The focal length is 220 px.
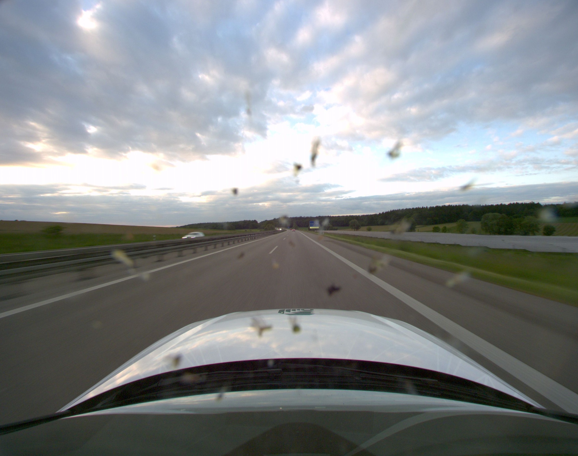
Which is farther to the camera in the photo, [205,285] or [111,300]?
[205,285]

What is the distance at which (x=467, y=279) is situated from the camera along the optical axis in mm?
5992

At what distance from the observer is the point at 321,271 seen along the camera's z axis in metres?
7.64

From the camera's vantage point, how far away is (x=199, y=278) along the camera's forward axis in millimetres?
6860

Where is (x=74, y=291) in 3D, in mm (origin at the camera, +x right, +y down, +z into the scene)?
(-5512, 1622, 5693)

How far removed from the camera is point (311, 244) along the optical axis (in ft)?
64.4

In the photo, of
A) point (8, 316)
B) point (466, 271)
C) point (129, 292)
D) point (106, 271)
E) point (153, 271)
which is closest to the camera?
point (8, 316)

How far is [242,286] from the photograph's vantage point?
585 cm

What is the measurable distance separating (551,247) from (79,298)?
7500cm

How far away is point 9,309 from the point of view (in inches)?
175

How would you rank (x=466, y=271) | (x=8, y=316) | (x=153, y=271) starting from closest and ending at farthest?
1. (x=8, y=316)
2. (x=466, y=271)
3. (x=153, y=271)

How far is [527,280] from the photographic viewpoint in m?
5.60

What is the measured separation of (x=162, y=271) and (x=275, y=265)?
426 cm

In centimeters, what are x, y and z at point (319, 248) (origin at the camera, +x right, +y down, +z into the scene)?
(219, 151, 1567)

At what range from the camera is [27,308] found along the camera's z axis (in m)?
4.47

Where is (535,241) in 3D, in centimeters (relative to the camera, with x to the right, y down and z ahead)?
(5797, 324, 4979)

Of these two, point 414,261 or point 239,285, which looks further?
point 414,261

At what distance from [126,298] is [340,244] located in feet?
53.2

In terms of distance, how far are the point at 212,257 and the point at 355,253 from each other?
814cm

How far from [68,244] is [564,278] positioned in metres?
38.0

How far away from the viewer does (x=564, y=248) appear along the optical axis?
45.6 m

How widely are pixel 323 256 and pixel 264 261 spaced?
3282 mm
